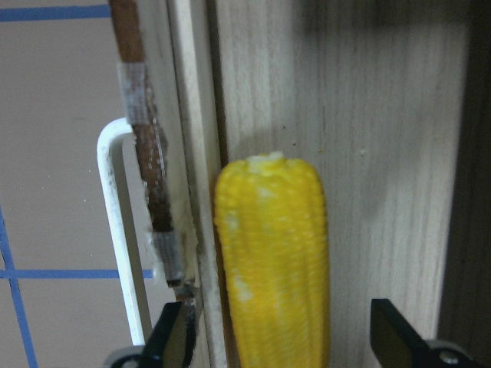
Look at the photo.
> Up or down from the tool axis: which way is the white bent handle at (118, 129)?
up
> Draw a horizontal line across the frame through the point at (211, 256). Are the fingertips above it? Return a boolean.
false
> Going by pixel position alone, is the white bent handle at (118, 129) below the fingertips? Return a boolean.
false
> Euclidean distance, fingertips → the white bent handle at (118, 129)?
109 mm
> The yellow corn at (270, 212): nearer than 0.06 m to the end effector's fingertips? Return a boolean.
true
